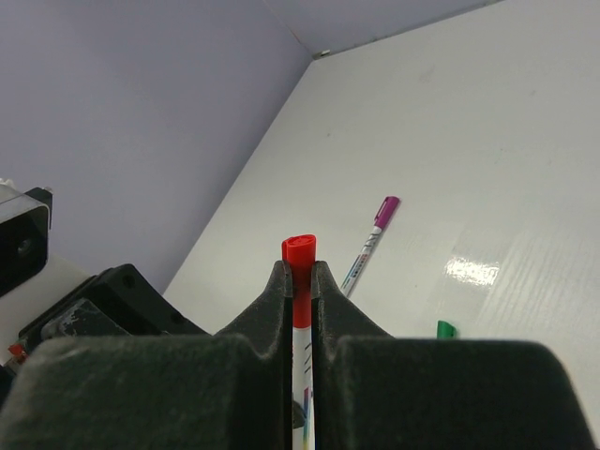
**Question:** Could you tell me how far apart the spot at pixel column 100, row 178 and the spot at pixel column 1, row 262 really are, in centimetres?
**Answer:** 58.1 centimetres

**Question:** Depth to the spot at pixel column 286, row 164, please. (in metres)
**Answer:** 0.657 metres

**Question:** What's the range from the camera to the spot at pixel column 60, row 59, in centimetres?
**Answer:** 60.2 centimetres

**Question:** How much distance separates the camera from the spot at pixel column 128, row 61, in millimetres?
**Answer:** 658 millimetres

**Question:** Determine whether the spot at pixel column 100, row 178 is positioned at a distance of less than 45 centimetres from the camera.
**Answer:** no

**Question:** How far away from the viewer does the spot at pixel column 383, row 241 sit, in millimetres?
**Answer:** 407 millimetres

